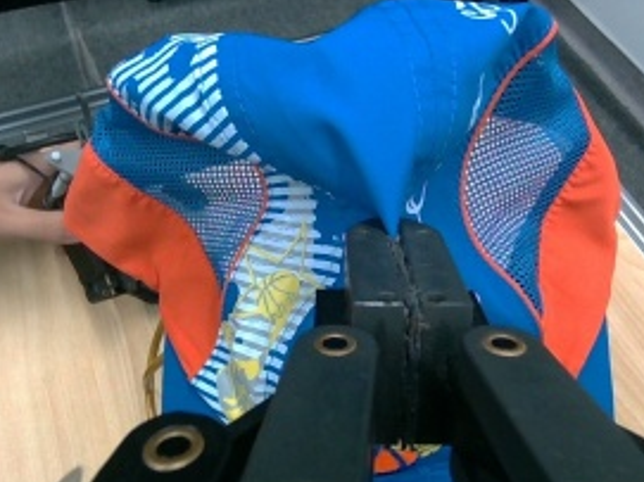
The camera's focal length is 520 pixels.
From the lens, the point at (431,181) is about 133 mm away.
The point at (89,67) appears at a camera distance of 1395 mm.
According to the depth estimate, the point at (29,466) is 384 mm from the camera.
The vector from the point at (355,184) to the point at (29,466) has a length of 388 mm.
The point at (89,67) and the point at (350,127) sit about 1497 mm from each other.
